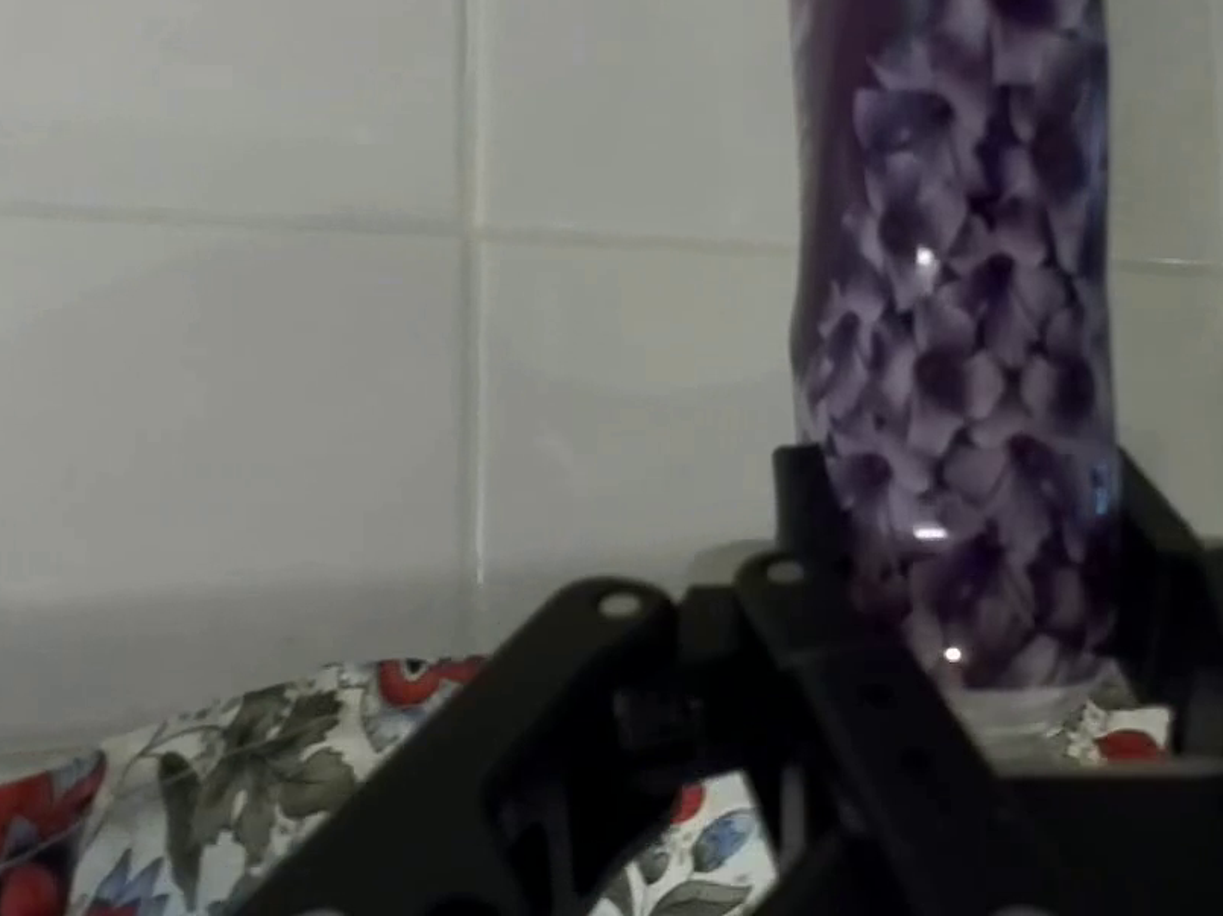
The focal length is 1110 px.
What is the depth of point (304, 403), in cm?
25.2
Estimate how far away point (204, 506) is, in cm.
24.4
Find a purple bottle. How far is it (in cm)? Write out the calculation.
Position in the image: (948, 29)
Opposite edges: (799, 276), (1104, 269)
Size in pixels = √((1104 - 799)² + (276 - 269)²) = 305 px
True size ≈ 4.0 cm
Depth = focal length × true size / size in pixels = 1110 × 4.0 / 305 = 14.6 cm
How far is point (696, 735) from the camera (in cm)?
11.9
